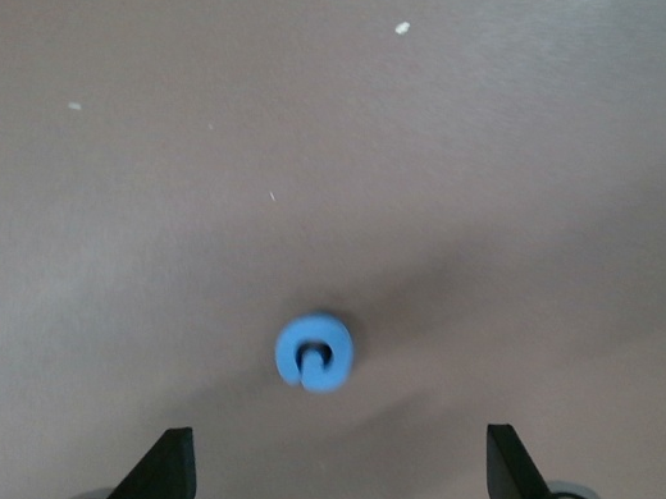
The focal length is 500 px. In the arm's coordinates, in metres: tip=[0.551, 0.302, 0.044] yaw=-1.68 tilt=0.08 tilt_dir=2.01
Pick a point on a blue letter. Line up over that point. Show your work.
Blue letter: at (313, 351)
Spot straight below the gripper: (354, 375)
Gap right in the image ≈ -0.016 m
Gap up in the image ≈ 0.014 m
Image right, in the arm's axes = (cos(yaw), sin(yaw)) = (cos(-1.68), sin(-1.68)) = (-0.109, -0.994)
Image up, in the arm's axes = (-sin(yaw), cos(yaw)) = (0.994, -0.109)
Move = gap right × image right + gap up × image up = -0.016 × (-0.109, -0.994) + 0.014 × (0.994, -0.109) = (0.016, 0.014) m
Target = tip + move = (0.551, 0.302) + (0.016, 0.014) = (0.567, 0.316) m
Distance to move = √(0.016² + 0.014²) = 0.021 m
Already lined up (within 0.02 m)? 0.021 ≥ 0.02, so no
